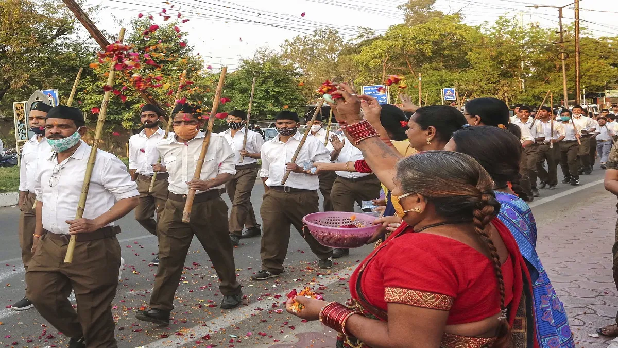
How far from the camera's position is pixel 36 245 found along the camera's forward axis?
4.48 m

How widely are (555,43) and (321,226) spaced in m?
38.2

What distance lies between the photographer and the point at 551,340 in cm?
239

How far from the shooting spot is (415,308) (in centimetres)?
189

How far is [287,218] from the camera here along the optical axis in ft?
23.2

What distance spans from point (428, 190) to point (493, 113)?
291 cm

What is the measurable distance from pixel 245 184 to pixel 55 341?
4.97 meters

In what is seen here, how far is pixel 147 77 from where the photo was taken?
16.7ft

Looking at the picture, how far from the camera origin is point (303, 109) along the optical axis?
35.2 meters

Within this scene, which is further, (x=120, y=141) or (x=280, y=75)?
(x=120, y=141)

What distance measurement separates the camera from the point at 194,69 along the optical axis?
30.5 feet

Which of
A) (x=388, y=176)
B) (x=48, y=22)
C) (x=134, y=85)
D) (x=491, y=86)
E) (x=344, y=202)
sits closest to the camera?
(x=388, y=176)

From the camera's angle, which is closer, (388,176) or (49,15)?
(388,176)

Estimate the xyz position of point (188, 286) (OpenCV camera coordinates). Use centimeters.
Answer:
(-128, 120, 622)

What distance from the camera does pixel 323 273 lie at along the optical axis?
22.3ft

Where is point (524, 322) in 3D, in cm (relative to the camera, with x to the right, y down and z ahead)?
(85, 59, 231)

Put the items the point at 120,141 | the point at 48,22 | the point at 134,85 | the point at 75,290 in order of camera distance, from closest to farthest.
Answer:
1. the point at 75,290
2. the point at 134,85
3. the point at 48,22
4. the point at 120,141

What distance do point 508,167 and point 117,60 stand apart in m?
2.94

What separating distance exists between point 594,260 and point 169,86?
522cm

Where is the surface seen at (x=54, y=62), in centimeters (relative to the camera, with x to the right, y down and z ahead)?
(-1076, -470, 2467)

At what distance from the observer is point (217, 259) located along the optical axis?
221 inches

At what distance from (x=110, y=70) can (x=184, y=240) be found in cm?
179

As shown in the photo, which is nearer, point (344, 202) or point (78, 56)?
point (344, 202)
